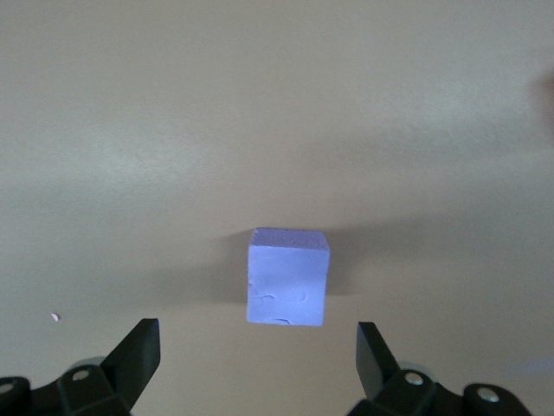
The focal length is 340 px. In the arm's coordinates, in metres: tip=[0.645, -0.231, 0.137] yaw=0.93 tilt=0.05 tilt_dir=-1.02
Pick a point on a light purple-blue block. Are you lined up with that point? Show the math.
Light purple-blue block: at (287, 259)
Where the gripper would land: (267, 281)
Offset right in the image ≈ 0.014 m
Offset up in the image ≈ 0.016 m
Image right, in the arm's axes = (cos(yaw), sin(yaw)) = (cos(0.93), sin(0.93)) = (0.598, 0.802)
Image up, in the arm's axes = (-sin(yaw), cos(yaw)) = (-0.802, 0.598)
Move = offset right * image right + offset up * image up = 0.014 * (0.598, 0.802) + 0.016 * (-0.802, 0.598) = (-0.004, 0.021) m
Goal = tip + move = (0.645, -0.231) + (-0.004, 0.021) = (0.641, -0.210) m
Length of the move = sqrt((-0.004)^2 + 0.021^2) = 0.021 m
Lined up (within 0.02 m)? 0.021 >= 0.02, so no
